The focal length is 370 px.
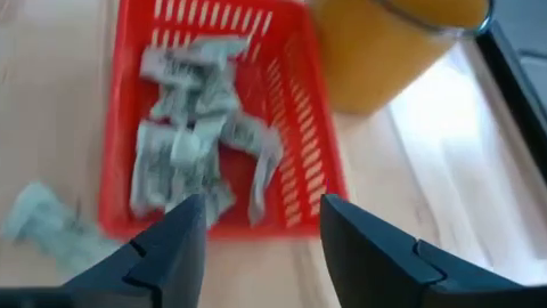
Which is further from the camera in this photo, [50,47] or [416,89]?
[416,89]

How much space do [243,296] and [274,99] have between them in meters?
0.126

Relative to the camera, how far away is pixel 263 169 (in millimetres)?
220

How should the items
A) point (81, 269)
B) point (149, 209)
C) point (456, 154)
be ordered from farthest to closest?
point (456, 154) > point (149, 209) > point (81, 269)

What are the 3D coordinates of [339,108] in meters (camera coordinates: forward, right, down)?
(0.282, 0.048, -0.033)

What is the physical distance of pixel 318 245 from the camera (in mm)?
230

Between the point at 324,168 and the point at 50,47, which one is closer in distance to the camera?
the point at 324,168

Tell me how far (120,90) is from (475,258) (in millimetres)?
254

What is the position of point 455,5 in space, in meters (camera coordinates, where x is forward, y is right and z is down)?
(0.256, 0.119, -0.098)

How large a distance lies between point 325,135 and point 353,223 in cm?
11.6

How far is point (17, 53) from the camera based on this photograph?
0.211m

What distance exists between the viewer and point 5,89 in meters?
0.199

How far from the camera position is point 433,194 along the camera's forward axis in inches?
11.08

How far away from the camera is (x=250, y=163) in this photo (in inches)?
9.15

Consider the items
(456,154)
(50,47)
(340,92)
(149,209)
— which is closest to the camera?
(149,209)

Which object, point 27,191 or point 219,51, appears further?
point 219,51

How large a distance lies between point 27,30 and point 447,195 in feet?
1.017

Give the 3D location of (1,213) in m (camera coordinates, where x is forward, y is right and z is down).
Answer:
(0.172, -0.136, 0.030)

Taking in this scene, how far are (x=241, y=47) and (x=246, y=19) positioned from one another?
17 millimetres

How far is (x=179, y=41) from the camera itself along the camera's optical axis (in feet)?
0.787

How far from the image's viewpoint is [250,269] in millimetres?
207

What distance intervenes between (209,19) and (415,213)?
0.190 m

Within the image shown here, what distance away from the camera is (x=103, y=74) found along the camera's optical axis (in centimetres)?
22.6
